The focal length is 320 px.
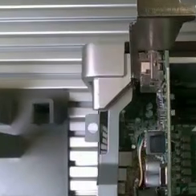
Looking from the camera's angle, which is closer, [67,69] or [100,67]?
[100,67]

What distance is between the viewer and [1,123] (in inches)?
16.25

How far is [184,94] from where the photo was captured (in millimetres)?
401

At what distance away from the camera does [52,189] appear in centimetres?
41.8

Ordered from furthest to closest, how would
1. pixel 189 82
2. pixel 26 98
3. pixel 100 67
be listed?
pixel 26 98
pixel 189 82
pixel 100 67

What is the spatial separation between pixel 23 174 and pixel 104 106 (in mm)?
214

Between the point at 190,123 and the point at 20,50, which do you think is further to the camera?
the point at 20,50

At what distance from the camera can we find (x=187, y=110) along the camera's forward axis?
0.40 m

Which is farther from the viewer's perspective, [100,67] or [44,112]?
[44,112]

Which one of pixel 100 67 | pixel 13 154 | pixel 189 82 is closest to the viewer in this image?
pixel 100 67

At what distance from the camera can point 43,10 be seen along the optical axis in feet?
1.54

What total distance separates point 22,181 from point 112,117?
0.692 feet

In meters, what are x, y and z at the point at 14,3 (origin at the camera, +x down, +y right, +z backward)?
(-0.137, -0.120, -0.477)

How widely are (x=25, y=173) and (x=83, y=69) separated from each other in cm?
21.4

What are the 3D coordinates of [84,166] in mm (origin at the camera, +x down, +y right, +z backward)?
(92, -17, -424)

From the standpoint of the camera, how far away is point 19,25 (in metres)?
0.47

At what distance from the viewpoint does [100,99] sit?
26.7cm

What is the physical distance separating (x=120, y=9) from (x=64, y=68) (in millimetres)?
117

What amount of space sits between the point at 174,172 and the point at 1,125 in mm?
235

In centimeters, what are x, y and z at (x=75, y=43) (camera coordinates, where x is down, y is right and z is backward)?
(-7.6, -3.0, -45.5)

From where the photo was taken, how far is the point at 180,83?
15.31 inches

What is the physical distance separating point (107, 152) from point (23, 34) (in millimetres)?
265

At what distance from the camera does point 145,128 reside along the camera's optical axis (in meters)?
0.40
